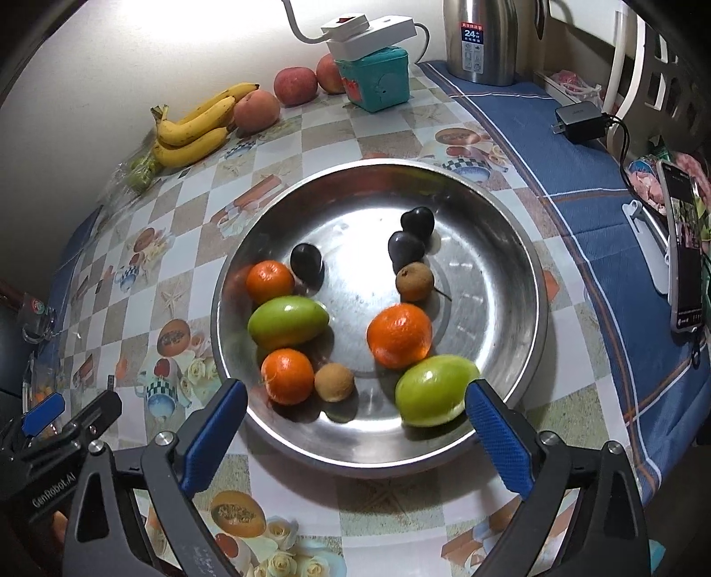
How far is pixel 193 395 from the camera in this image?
0.655ft

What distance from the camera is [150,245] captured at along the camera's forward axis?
299mm

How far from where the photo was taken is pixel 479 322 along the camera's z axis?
17.4 centimetres

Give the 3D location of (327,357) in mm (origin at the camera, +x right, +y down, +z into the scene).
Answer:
(-18, 37, 189)

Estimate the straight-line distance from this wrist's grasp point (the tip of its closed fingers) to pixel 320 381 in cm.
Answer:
4.1

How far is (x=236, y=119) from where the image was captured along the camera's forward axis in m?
0.31

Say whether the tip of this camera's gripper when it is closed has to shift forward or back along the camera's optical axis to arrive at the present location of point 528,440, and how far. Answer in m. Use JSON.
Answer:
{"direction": "back", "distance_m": 0.066}

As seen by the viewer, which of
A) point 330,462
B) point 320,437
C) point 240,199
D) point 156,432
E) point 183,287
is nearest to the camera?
point 330,462

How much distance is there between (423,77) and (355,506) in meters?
0.56

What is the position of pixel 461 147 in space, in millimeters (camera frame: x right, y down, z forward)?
(116, -169, 240)

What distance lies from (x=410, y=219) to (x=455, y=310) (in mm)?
75

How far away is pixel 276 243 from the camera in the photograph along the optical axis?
225 millimetres

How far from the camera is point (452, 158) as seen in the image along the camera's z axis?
0.23 meters

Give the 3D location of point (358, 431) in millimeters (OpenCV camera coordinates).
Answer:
(3, 81, 163)

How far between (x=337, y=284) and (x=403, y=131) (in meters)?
0.21

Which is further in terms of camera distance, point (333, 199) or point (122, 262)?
point (122, 262)

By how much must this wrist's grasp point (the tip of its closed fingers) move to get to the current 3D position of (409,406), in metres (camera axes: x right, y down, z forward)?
(0.029, 0.017, 0.007)

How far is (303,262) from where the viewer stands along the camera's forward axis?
7.82 inches

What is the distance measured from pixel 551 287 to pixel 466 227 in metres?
0.08

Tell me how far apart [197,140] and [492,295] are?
463 mm

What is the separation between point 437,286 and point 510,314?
57 mm

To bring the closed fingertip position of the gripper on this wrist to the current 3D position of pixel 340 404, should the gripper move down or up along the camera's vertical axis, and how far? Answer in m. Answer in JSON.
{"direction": "down", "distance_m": 0.030}

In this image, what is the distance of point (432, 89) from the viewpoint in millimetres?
305

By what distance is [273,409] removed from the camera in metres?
0.17

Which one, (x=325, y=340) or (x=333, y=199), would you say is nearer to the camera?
(x=325, y=340)

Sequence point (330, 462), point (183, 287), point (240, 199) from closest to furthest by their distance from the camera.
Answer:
point (330, 462) → point (183, 287) → point (240, 199)

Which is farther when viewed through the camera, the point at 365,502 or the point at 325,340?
the point at 325,340
